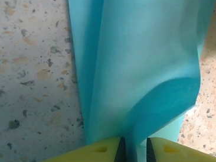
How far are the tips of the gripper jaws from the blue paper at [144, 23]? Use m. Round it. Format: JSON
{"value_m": 0.05}

